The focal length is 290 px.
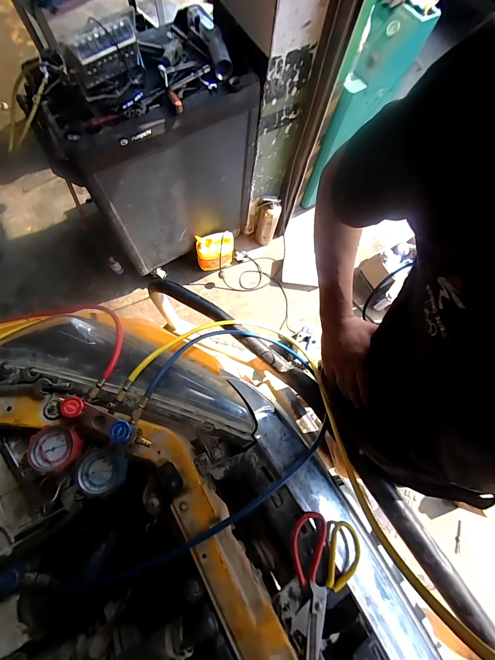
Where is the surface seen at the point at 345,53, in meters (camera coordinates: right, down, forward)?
(0.252, -0.718, 0.785)

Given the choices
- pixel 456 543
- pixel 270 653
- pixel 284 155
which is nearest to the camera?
pixel 270 653

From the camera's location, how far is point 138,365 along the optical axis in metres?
0.523

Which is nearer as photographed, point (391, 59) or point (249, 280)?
point (391, 59)

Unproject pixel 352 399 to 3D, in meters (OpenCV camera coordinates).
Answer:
(0.180, 0.123, 0.501)

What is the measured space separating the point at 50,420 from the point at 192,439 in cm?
24.0

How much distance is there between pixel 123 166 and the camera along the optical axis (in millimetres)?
890

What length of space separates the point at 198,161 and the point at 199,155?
26 mm

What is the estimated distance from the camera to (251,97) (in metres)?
0.888

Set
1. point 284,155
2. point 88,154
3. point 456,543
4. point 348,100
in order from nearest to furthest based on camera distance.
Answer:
1. point 88,154
2. point 348,100
3. point 284,155
4. point 456,543

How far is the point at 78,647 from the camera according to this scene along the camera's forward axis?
1.457ft

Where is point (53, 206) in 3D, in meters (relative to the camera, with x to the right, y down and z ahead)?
(-1.011, -0.635, 1.455)

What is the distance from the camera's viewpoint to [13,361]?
1.532 feet

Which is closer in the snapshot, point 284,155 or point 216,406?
point 216,406

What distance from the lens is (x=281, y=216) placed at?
1.461 m

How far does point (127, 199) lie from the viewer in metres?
0.996

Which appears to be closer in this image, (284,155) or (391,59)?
(391,59)

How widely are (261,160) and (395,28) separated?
505mm

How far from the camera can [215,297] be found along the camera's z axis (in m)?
1.591

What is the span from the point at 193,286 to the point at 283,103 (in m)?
0.911

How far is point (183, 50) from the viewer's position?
670 mm

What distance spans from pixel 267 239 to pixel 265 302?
345 mm

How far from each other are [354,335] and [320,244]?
0.160 meters
